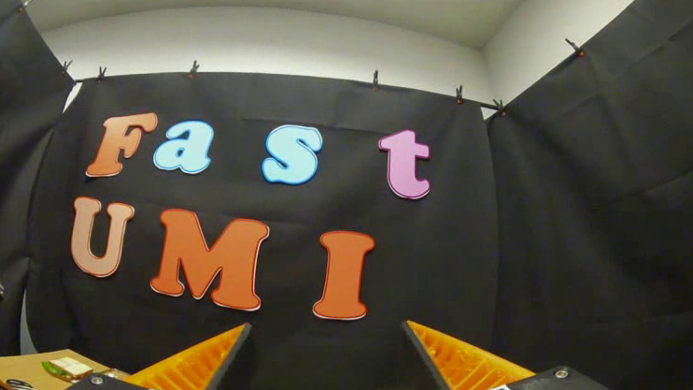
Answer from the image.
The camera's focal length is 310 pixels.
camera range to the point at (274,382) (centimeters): 63.6
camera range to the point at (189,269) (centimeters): 67.0
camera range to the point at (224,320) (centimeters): 65.7
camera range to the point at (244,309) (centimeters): 66.5
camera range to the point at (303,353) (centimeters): 66.5
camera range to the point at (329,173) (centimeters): 80.0
